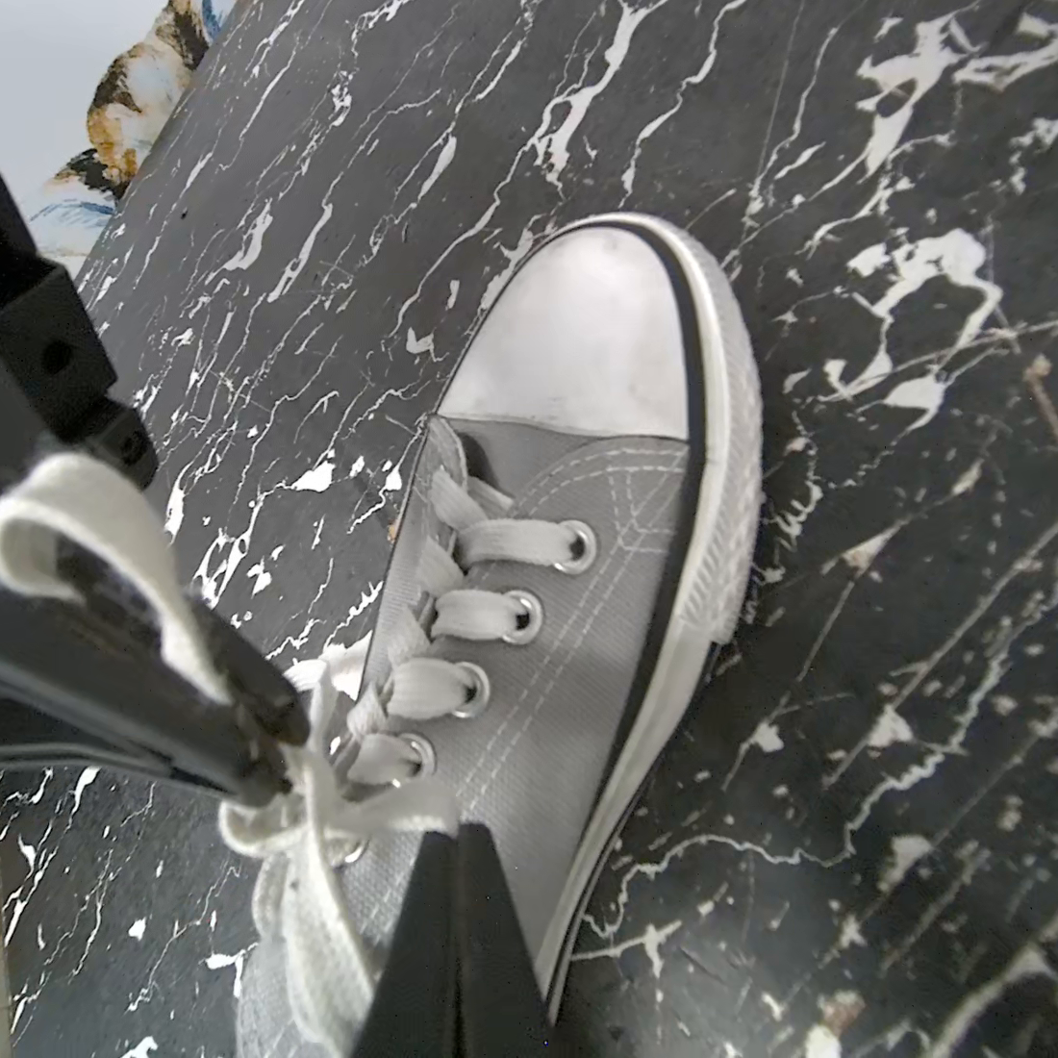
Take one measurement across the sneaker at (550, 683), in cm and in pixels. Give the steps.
Real size ≈ 6.7 cm
Endpoints: (379, 603), (668, 738)
Apparent size = √((668 − 379)² + (738 − 603)²) = 319 px
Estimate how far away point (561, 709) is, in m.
0.119
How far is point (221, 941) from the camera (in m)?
0.206
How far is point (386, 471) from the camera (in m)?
0.227
